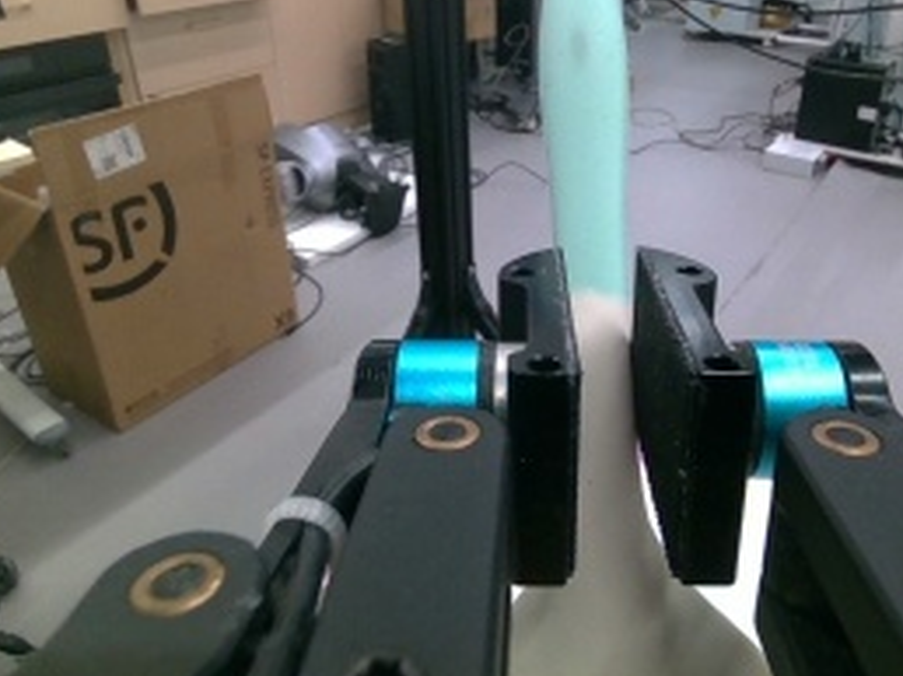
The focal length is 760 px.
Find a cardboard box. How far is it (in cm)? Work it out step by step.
Position in the image: (145, 260)
Endpoints: (24, 315), (271, 162)
Span in the image = √((271 - 24)² + (315 - 162)²) = 291 px
True span ≈ 60.6 cm
Depth = focal length · true span / span in the image = 760 · 60.6 / 291 = 158.3 cm
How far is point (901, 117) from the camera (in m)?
3.089
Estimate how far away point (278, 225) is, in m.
1.846
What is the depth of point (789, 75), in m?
4.439
